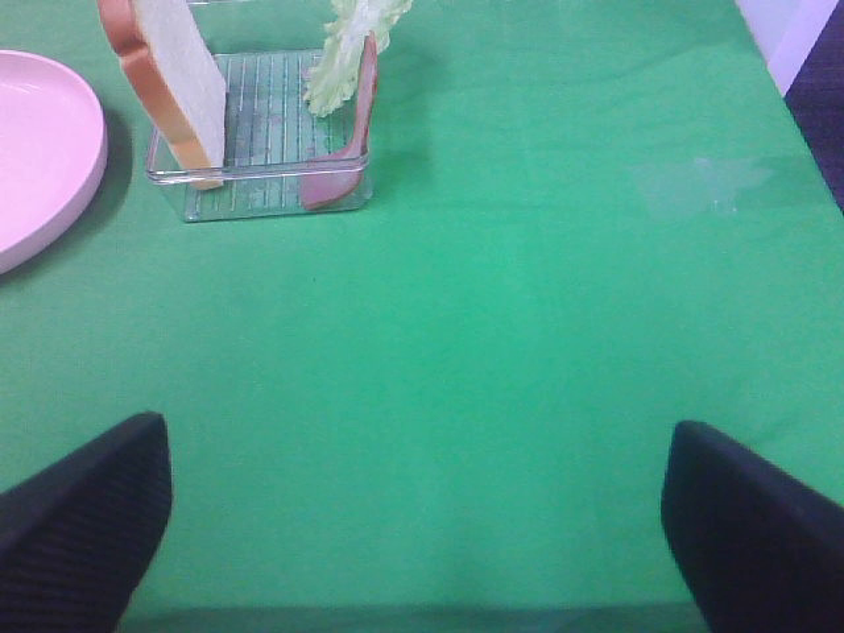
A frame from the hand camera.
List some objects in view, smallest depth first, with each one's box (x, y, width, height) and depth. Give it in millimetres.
- pink spoon: [301, 33, 76, 177]; 409 mm
- pink plate: [0, 50, 107, 224]; 451 mm
- pale green leafy object: [305, 0, 108, 116]; 464 mm
- clear plastic basket: [146, 49, 226, 173]; 470 mm

